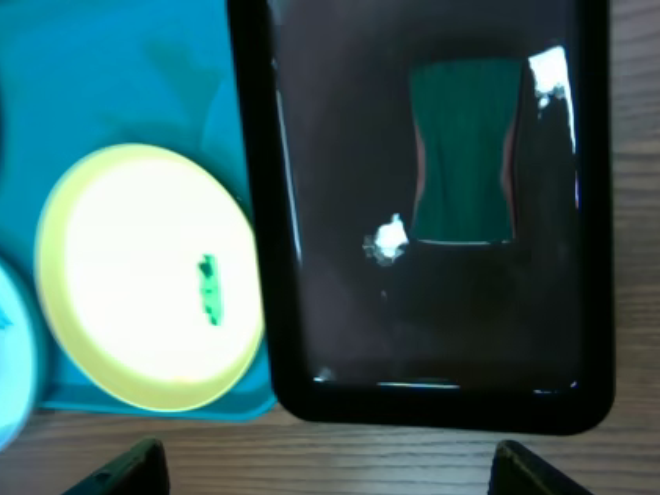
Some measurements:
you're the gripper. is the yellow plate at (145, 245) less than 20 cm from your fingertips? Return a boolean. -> false
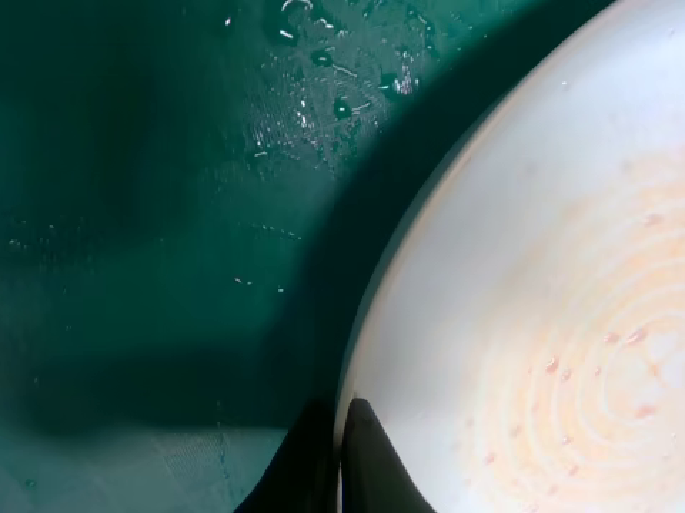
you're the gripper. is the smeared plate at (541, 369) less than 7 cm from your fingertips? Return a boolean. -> true
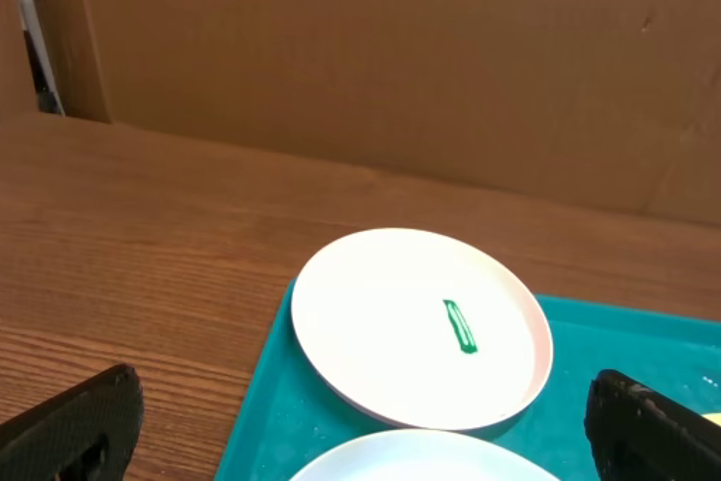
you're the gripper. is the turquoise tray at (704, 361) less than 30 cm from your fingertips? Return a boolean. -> false
